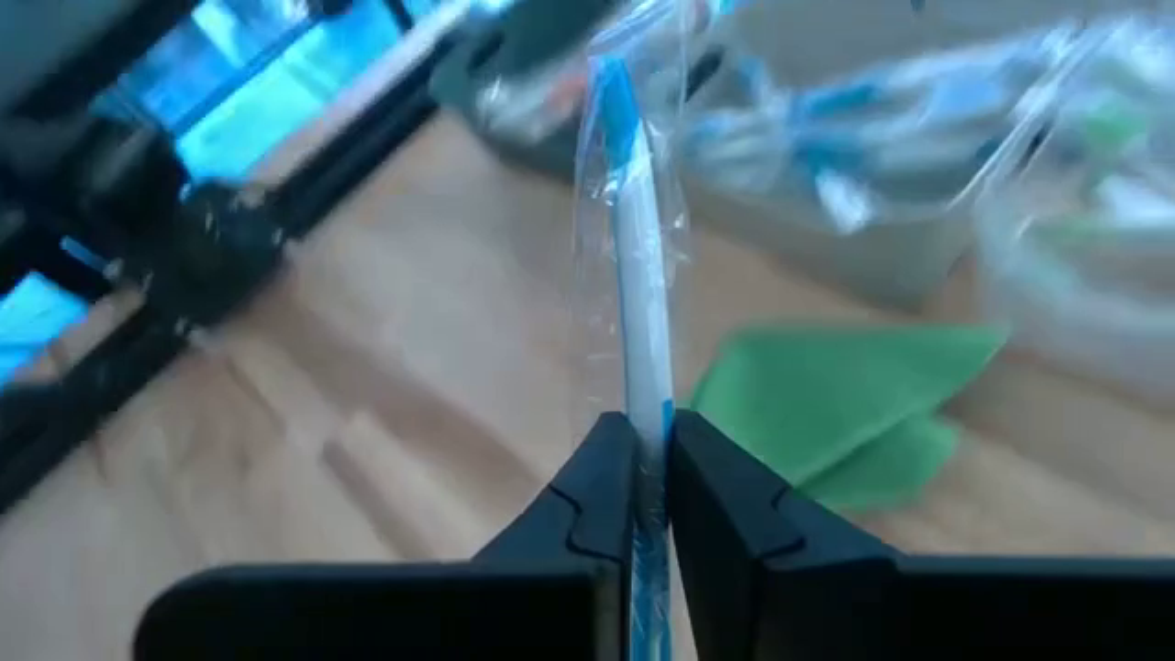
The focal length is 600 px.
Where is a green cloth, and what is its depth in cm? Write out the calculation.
Pixel: (821, 395)
Edges: (847, 507), (849, 327)
Apparent span = √((849 - 847)² + (507 - 327)²) = 180 px
True span ≈ 9.0 cm
Distance = focal length × true span / apparent span = 600 × 9.0 / 180 = 30.0 cm
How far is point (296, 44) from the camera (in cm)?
318.8
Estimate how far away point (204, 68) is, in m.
3.021
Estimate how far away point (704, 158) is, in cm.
37.9
